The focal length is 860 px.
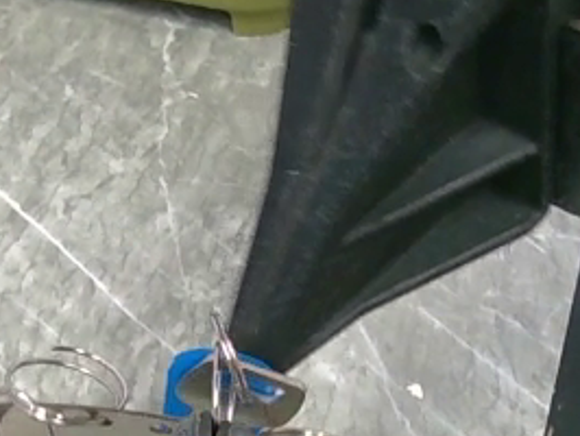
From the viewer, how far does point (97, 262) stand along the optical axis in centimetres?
48.8

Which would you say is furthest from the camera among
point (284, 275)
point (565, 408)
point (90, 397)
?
point (565, 408)

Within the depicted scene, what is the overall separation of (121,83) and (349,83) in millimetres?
451

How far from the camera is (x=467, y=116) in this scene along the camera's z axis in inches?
7.37

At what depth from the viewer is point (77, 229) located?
503 millimetres

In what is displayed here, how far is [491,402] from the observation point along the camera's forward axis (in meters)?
0.46

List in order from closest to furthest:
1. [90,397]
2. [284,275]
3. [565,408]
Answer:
[284,275]
[90,397]
[565,408]

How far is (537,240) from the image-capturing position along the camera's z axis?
1.817 feet

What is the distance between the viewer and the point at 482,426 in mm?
452

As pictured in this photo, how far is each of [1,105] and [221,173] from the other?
0.15 metres

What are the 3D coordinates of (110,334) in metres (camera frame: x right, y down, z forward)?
(-0.097, 0.063, 0.455)

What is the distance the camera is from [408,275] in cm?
19.7

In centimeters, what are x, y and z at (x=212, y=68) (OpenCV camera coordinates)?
(-5.5, -10.4, 62.3)

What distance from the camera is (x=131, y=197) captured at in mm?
527

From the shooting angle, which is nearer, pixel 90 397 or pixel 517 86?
pixel 517 86

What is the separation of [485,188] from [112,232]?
0.34 metres

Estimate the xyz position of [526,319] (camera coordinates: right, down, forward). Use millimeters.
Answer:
(140, 61, 508)

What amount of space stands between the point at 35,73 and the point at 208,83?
0.12m

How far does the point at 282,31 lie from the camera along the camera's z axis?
66.4 cm

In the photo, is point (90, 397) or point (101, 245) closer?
point (90, 397)

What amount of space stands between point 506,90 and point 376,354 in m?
0.31
